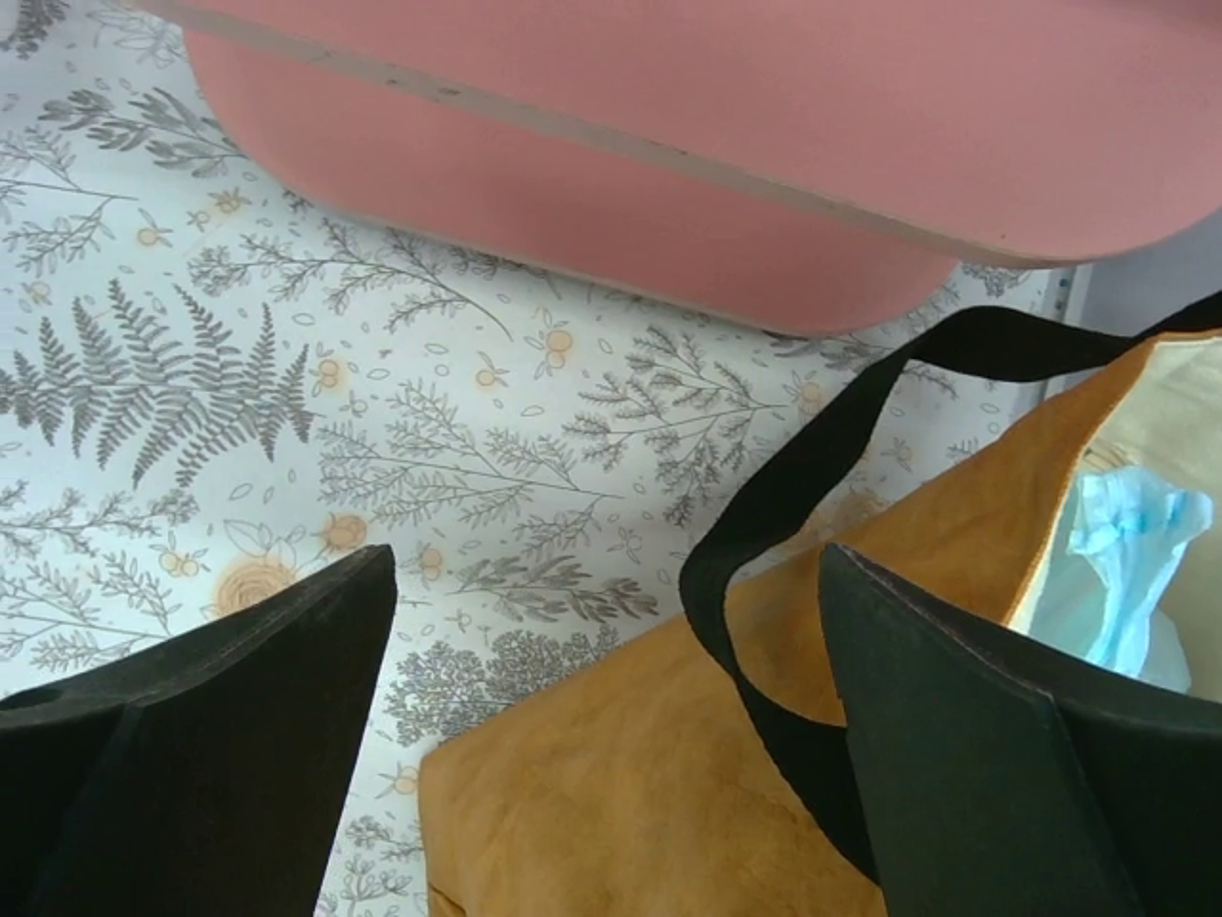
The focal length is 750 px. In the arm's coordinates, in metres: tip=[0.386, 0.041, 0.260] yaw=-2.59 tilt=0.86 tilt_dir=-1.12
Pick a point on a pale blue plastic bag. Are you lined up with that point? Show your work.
Pale blue plastic bag: pixel (1127, 526)
Spot straight below the gripper: (557, 495)
Gap right in the picture ≈ 0.115 m
Gap up in the picture ≈ 0.006 m (measured parallel to the ground, though from here the point appears below the landing spot)
Picture right, in the arm's axes = (cos(yaw), sin(yaw)) = (cos(-2.59), sin(-2.59)) = (-0.852, -0.524)
Picture up, in the arm's axes = (-sin(yaw), cos(yaw)) = (0.524, -0.852)
Move = gap right × picture right + gap up × picture up = 0.115 × (-0.852, -0.524) + 0.006 × (0.524, -0.852) = (-0.095, -0.065) m
New position = tip + move = (0.386, 0.041) + (-0.095, -0.065) = (0.291, -0.024) m
Distance to move = √((-0.095)² + (-0.065)²) = 0.115 m
Lined up (within 0.02 m)? 0.115 ≥ 0.02, so no
